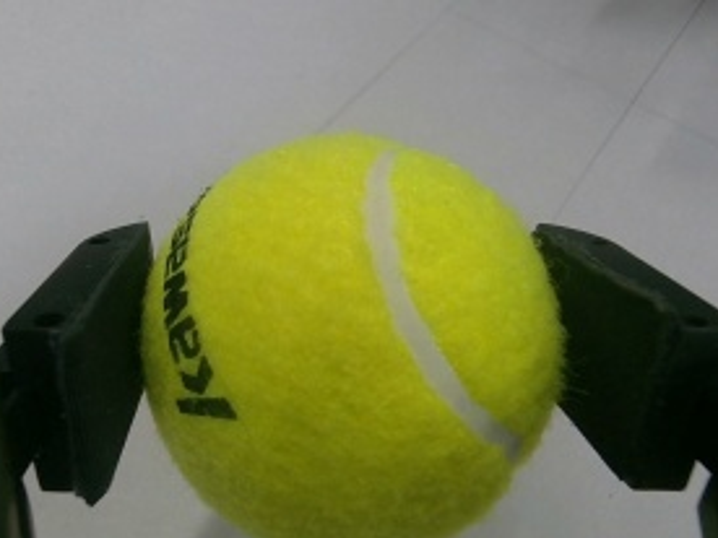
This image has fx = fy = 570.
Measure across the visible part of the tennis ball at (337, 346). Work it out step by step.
Actual span ~ 6.4 cm
Edge pixels: (144, 346), (560, 346)
Apparent span = 560 - 144 = 416 px
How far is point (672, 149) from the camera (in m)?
0.23
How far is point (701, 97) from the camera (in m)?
0.25
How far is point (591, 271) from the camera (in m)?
0.09
